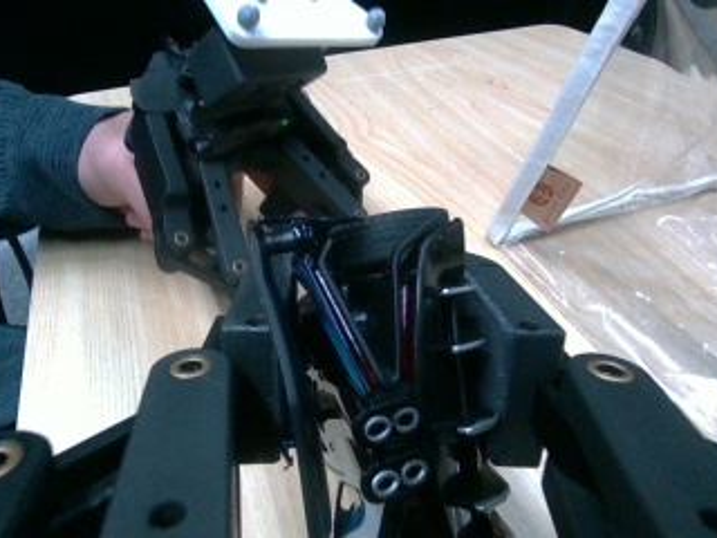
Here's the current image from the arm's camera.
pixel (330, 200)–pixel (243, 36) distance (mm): 76
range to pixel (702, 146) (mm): 367
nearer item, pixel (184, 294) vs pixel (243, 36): pixel (243, 36)
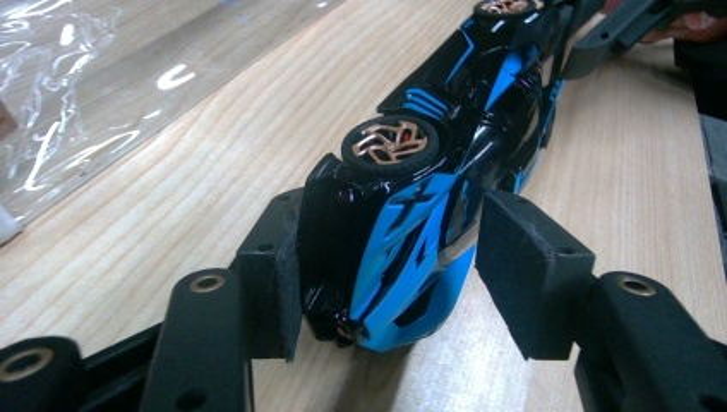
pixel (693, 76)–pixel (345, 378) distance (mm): 322
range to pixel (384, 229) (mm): 87
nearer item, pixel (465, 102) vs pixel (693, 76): pixel (465, 102)
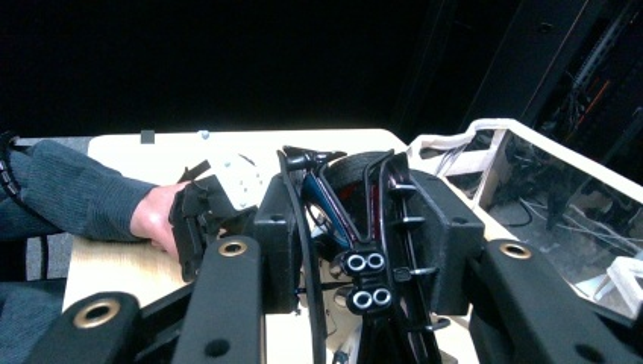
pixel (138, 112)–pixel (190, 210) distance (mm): 1070
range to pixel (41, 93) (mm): 1047
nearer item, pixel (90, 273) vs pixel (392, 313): pixel (392, 313)
